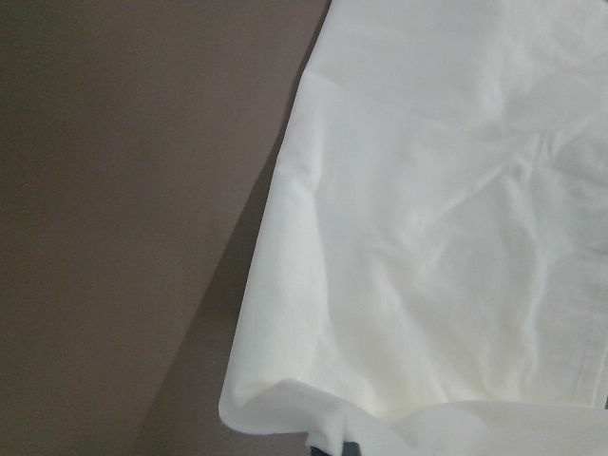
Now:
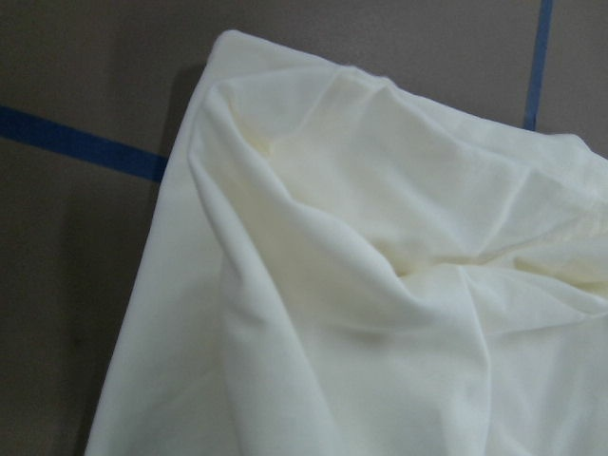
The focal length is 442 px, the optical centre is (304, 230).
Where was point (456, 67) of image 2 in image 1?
out of view
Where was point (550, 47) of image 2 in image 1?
out of view
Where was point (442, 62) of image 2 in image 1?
out of view
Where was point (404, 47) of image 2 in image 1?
out of view
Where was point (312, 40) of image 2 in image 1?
out of view
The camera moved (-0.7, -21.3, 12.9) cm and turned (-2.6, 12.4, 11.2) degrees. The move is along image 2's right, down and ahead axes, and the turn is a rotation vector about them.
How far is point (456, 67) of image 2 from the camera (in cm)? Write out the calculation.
In image 1: out of view, so can't triangulate
Estimated depth ≈ 23.0 cm
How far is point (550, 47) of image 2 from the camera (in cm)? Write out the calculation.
In image 1: out of view, so can't triangulate
Estimated depth ≈ 26.3 cm
